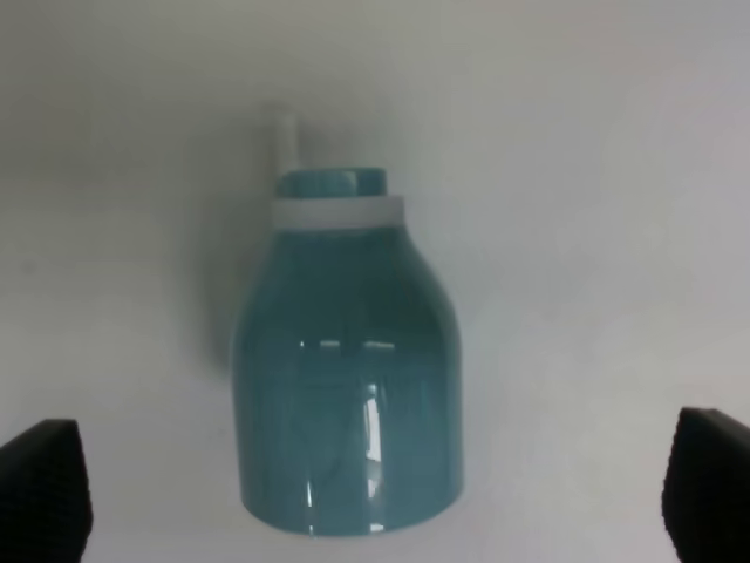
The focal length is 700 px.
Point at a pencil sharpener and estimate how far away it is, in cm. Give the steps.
Location: (345, 375)
Edge pixels: (342, 168), (350, 535)
Span in pixels = √((350 − 342)² + (535 − 168)²) = 367 px
True span ≈ 8.7 cm
Distance = focal length × true span / span in pixels = 700 × 8.7 / 367 = 16.6 cm
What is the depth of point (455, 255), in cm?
24.8
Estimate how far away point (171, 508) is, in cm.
25.9
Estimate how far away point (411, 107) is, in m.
0.241
